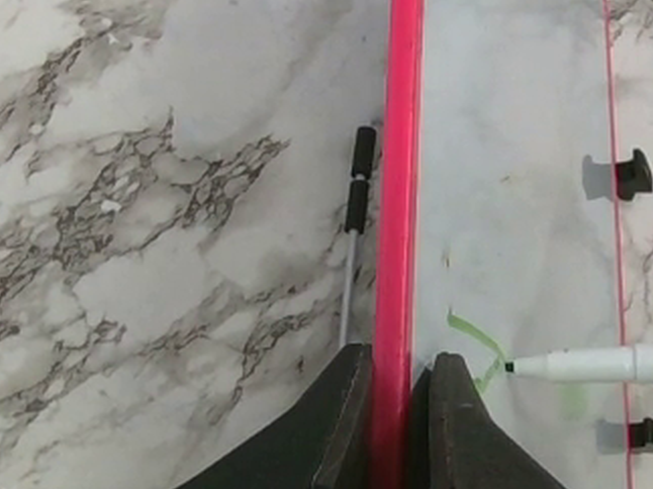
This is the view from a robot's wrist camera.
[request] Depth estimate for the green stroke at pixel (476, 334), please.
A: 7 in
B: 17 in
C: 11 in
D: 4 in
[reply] A
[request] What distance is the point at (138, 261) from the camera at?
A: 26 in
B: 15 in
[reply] B
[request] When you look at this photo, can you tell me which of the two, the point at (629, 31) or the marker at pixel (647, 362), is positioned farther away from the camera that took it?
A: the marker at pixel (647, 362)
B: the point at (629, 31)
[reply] B
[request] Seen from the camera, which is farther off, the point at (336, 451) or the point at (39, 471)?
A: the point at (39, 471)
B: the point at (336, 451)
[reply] A
